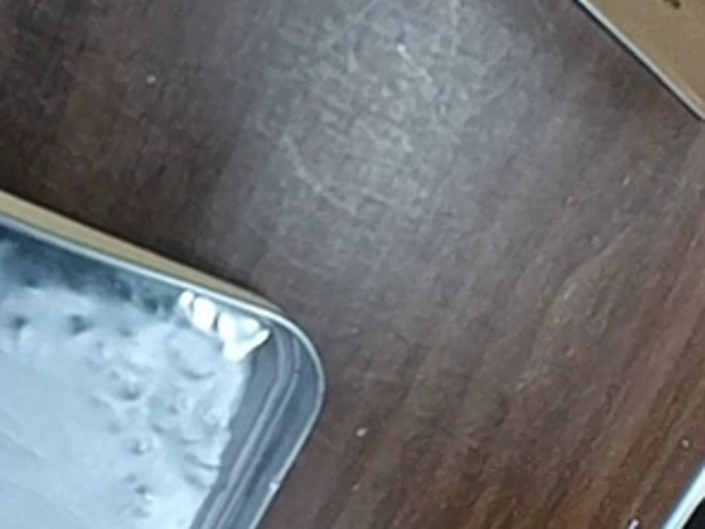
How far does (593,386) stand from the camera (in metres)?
0.216

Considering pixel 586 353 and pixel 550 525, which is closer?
pixel 586 353

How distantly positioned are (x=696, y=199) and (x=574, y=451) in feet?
0.259

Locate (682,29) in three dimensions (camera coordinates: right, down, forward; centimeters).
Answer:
(6.8, -4.6, 14.9)

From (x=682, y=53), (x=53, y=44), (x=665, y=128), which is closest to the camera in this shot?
(x=53, y=44)

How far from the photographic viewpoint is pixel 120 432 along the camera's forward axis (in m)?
0.167

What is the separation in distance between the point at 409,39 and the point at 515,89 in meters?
0.029

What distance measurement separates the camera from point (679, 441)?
241 mm

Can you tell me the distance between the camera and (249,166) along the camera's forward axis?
0.520ft

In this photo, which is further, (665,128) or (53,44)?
(665,128)

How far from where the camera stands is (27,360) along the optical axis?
0.505 ft

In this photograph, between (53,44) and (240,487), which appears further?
(240,487)

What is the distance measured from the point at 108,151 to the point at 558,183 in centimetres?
10.3

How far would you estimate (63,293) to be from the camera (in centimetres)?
15.1

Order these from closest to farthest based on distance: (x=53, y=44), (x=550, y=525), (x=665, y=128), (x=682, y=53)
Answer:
(x=53, y=44) → (x=682, y=53) → (x=665, y=128) → (x=550, y=525)

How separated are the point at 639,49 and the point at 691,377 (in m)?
0.108

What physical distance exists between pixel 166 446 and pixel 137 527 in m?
0.024

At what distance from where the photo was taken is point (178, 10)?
14.2cm

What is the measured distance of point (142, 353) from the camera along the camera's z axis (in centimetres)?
16.1

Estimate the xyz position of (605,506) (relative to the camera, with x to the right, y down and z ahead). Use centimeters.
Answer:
(8.0, 7.7, 23.9)

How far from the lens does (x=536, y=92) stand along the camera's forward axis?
17.5 cm

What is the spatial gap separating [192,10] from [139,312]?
0.198 ft

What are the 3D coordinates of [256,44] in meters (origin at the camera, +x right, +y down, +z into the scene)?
(-0.018, -0.042, 0.150)
